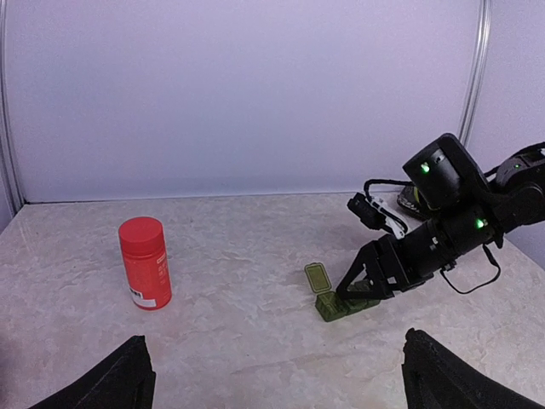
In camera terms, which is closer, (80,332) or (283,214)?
(80,332)

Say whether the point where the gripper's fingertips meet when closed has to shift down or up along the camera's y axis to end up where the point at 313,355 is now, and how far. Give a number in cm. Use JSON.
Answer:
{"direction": "down", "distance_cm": 11.9}

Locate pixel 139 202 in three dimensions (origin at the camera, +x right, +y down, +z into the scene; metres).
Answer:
(-0.274, -0.005, 0.573)

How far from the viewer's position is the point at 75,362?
0.808 feet

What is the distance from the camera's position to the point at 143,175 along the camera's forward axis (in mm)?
596

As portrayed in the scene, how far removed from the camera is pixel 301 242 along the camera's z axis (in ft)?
1.680

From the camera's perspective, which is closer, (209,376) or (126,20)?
(209,376)

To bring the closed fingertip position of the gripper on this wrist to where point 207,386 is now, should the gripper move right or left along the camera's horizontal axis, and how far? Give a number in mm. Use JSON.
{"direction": "left", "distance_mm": 68}

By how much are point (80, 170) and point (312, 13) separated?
0.586 metres

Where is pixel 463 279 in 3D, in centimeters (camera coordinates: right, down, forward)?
(33.7, 13.1, 45.0)

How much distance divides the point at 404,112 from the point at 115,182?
71.2 cm

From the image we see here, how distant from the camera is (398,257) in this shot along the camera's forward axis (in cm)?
31.1

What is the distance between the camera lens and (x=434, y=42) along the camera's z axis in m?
0.623

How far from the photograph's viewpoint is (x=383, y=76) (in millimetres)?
636

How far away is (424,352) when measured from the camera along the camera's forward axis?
0.078m

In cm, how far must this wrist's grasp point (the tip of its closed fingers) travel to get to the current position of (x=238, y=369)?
22.9

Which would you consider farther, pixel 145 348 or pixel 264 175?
pixel 264 175

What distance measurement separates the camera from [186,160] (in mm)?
609

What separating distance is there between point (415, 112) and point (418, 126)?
0.041m

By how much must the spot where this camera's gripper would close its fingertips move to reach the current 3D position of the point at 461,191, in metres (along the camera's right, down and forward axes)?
(0.185, -0.064, 0.164)

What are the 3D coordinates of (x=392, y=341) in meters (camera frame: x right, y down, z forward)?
(0.148, 0.170, 0.330)

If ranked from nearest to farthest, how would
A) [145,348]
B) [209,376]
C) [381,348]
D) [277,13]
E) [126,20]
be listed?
1. [145,348]
2. [209,376]
3. [381,348]
4. [126,20]
5. [277,13]

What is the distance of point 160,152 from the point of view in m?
0.584

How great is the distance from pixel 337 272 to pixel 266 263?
10.9cm

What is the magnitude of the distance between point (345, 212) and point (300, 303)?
292mm

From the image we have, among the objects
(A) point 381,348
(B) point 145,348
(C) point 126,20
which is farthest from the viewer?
(C) point 126,20

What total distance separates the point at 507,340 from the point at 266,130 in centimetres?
59.5
